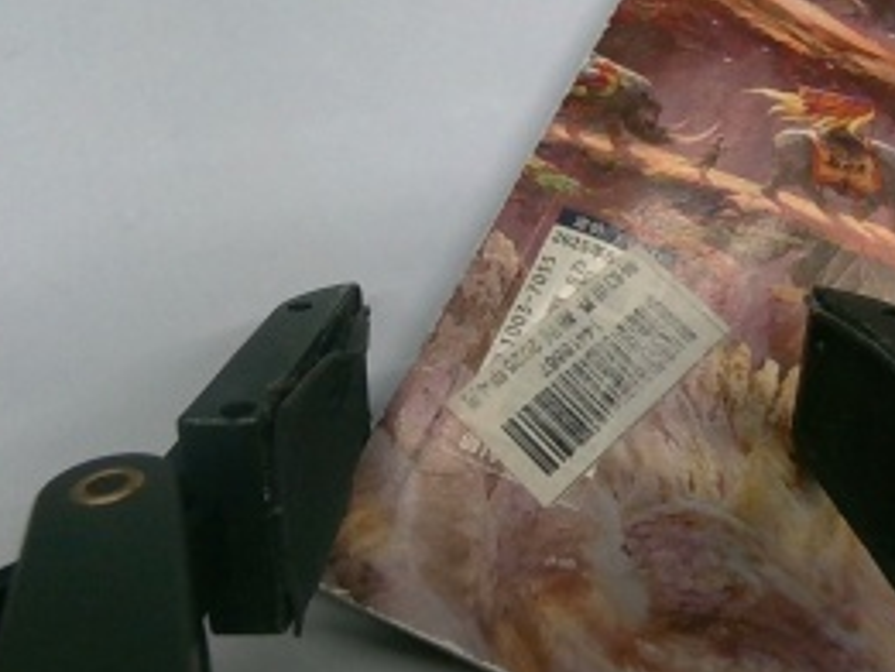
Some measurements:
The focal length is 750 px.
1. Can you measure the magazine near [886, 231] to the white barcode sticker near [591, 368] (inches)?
Roughly 2.3 inches.
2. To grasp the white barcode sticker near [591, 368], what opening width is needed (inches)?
Roughly 0.8 inches.
